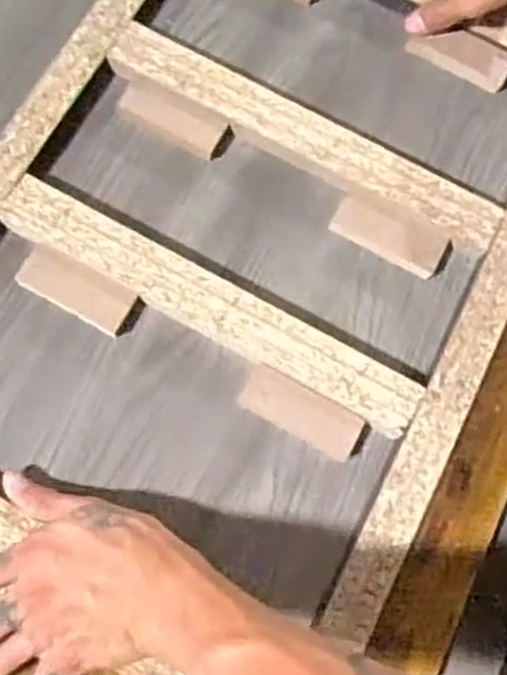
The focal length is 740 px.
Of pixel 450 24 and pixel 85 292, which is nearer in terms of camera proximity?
pixel 85 292

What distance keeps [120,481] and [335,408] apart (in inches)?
5.89

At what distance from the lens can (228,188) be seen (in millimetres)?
547

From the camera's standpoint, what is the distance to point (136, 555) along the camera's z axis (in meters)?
0.427

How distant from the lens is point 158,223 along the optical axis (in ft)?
1.776

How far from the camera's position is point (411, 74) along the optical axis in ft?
1.935

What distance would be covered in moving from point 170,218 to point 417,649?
1.075 ft

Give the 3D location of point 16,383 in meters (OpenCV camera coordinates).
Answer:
(-0.161, 0.031, 0.498)

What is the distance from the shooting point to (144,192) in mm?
542

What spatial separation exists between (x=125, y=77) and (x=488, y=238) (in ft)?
0.950

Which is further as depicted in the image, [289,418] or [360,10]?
[360,10]

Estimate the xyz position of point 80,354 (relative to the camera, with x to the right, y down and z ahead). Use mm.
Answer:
(-120, 12, 508)

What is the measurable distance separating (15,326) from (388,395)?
0.258 metres

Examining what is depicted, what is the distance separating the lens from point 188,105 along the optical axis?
1.769ft

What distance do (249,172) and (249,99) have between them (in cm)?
5.4

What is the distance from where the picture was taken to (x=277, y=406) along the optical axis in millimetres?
504

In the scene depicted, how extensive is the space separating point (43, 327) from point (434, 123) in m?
0.340

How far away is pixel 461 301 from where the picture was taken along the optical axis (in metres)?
0.529

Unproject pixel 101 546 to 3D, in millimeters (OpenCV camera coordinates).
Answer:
(-87, 119, 428)

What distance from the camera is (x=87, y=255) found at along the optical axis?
0.498m

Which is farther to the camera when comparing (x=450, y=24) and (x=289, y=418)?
(x=450, y=24)
